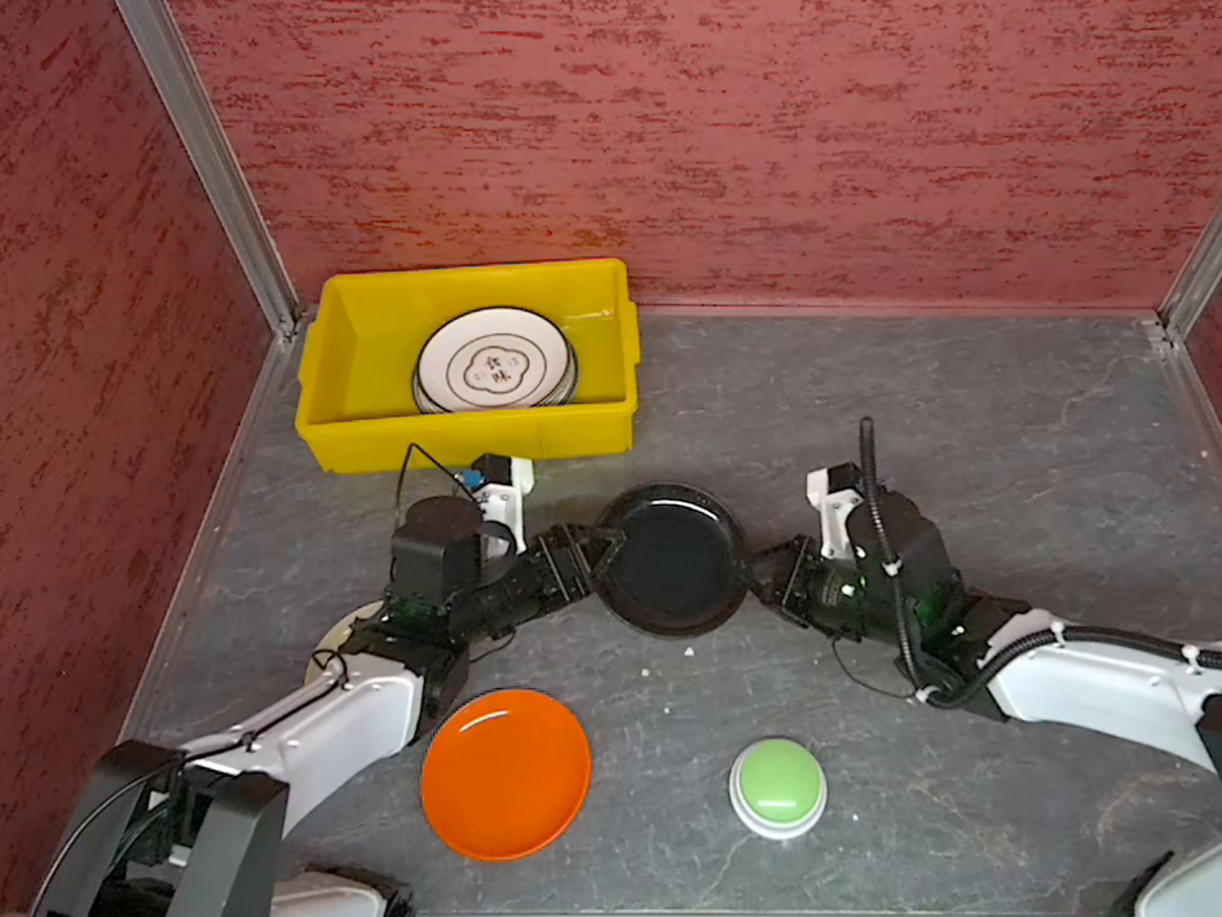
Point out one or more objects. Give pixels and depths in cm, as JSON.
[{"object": "green push button", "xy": [777, 788], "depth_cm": 83.3}]
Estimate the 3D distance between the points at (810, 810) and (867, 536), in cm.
28.8
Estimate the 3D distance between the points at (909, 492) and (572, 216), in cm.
52.9
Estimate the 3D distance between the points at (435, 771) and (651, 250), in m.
0.661
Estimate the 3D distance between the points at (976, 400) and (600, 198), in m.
0.528
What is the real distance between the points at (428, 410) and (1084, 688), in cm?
76.6
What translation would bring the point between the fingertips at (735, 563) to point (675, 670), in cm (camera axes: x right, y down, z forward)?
-5.6, 11.6, 5.7
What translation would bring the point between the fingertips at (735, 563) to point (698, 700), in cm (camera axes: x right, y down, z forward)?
-3.4, 13.9, 3.3
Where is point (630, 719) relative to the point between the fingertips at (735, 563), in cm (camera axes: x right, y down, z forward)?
-9.9, 15.4, 2.2
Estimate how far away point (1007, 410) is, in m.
1.153
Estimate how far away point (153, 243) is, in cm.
99.0
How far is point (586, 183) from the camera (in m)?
1.124
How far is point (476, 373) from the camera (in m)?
1.123
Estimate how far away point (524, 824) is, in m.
0.817
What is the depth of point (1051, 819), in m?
0.842
